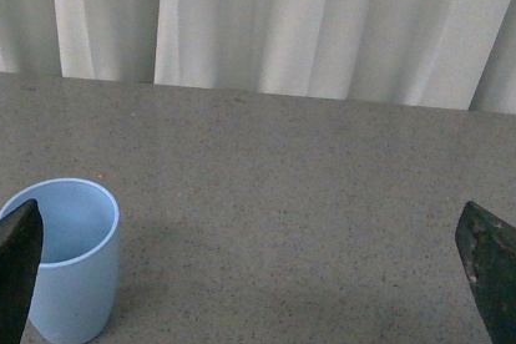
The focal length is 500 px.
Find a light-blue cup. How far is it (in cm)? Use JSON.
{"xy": [79, 268], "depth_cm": 29.3}
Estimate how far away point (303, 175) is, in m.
0.527
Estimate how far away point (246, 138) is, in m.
0.587
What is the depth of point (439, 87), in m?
0.641
